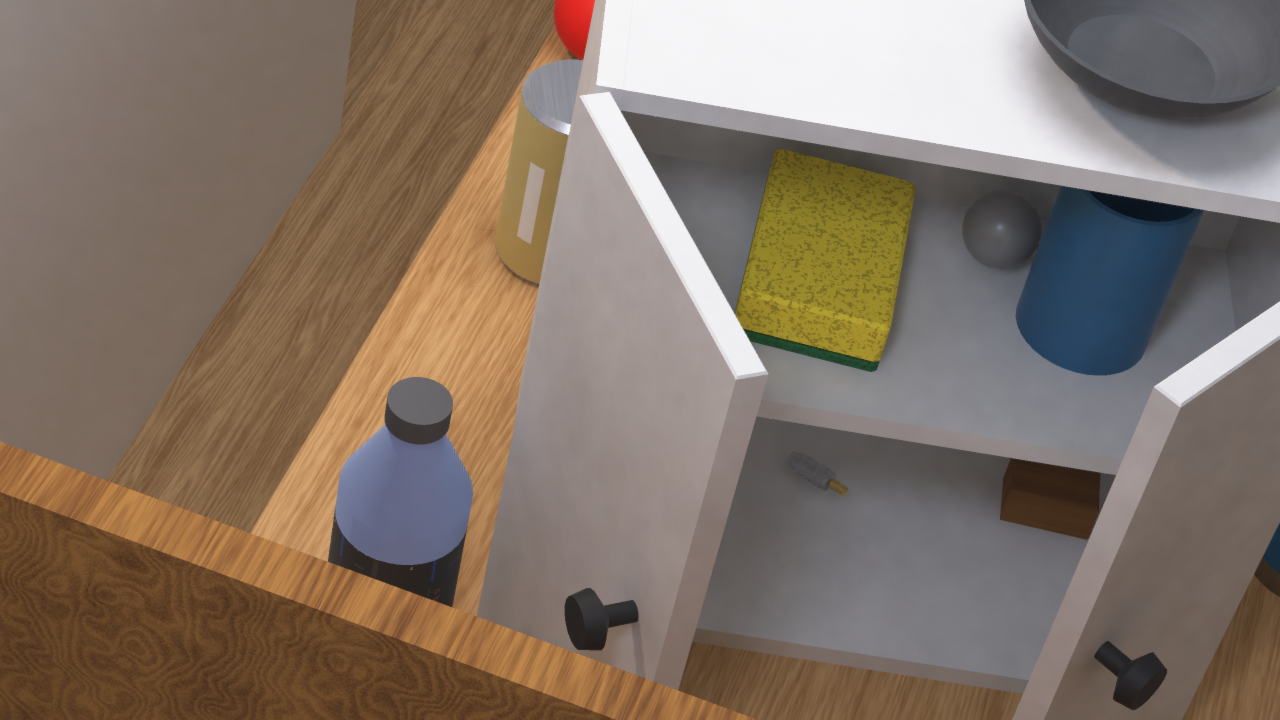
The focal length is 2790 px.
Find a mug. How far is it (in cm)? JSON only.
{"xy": [1102, 278], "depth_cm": 132.2}
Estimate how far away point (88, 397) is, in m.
2.310
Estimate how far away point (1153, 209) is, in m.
1.363
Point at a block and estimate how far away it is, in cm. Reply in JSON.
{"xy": [1050, 497], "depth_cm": 150.7}
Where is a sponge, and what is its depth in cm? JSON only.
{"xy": [825, 260], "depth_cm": 134.5}
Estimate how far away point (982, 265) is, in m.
1.410
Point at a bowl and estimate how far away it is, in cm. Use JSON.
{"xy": [1164, 52], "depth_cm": 126.7}
